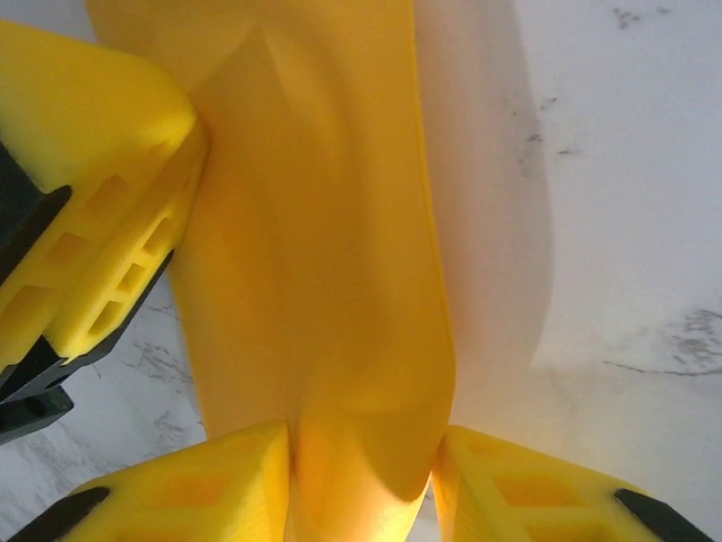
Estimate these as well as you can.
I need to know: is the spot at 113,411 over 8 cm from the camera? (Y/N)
Y.
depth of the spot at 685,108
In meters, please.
Somewhere near 0.061 m.
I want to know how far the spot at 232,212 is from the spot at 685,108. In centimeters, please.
I'd say 9.1 cm.
